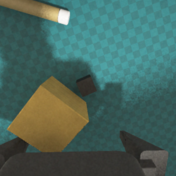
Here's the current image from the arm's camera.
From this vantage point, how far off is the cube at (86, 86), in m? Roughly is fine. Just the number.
0.16
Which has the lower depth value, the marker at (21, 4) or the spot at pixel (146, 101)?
marker at (21, 4)
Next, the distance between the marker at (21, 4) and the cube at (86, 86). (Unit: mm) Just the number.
104
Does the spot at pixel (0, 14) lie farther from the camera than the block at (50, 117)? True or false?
true
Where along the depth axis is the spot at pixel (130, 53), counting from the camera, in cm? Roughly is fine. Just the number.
17
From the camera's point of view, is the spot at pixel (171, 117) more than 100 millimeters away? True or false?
true
